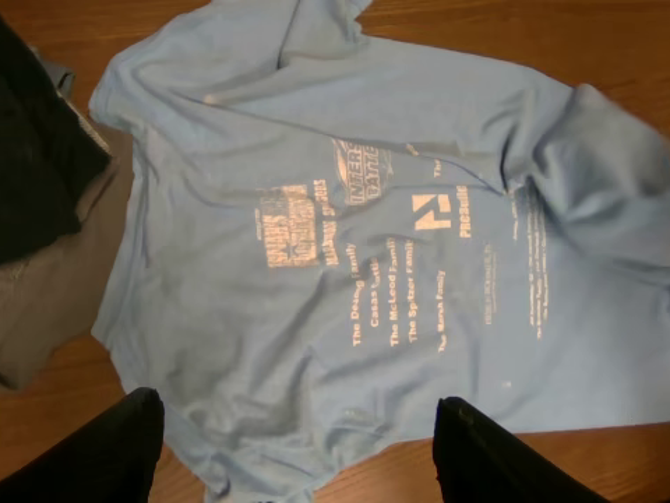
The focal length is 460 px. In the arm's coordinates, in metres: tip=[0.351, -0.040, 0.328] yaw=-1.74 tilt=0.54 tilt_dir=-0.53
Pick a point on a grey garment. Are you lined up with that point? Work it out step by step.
Grey garment: at (409, 217)
Going straight down, the gripper lands at: (224, 305)
Gap right in the picture ≈ 0.186 m
Gap up in the picture ≈ 0.089 m
Picture right, in the arm's axes = (cos(yaw), sin(yaw)) = (cos(-1.74), sin(-1.74)) = (-0.168, -0.986)
Picture up, in the arm's axes = (-sin(yaw), cos(yaw)) = (0.986, -0.168)
Move = gap right · picture right + gap up · picture up = 0.186 · (-0.168, -0.986) + 0.089 · (0.986, -0.168) = (0.057, -0.198) m
New position = tip + move = (0.351, -0.040) + (0.057, -0.198) = (0.408, -0.238) m
Length of the move = √(0.057² + (-0.198)²) = 0.206 m
Lined up (within 0.02 m)? 0.206 ≥ 0.02, so no
